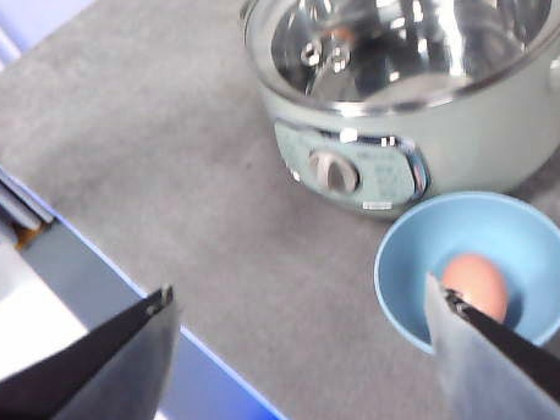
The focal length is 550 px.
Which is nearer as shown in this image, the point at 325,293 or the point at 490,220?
the point at 490,220

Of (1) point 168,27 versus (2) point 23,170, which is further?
(1) point 168,27

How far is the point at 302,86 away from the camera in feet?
1.46

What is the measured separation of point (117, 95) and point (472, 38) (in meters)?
0.41

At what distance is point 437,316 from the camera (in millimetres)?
124

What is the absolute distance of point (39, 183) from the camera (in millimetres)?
609

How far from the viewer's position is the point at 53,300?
1.663 ft

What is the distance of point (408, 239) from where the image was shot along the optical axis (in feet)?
1.25

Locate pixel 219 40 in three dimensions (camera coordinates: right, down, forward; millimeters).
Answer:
(-75, -209, 680)

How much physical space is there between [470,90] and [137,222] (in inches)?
13.19

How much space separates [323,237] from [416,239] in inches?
3.72

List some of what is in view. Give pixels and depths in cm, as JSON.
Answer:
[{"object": "egg", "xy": [475, 286], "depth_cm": 35.1}]

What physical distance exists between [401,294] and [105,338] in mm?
293

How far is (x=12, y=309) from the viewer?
51.4 centimetres

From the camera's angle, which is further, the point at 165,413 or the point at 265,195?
the point at 265,195

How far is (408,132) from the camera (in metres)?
0.34

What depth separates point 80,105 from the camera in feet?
2.23

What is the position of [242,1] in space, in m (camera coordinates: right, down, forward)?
(-0.049, -0.274, 0.719)
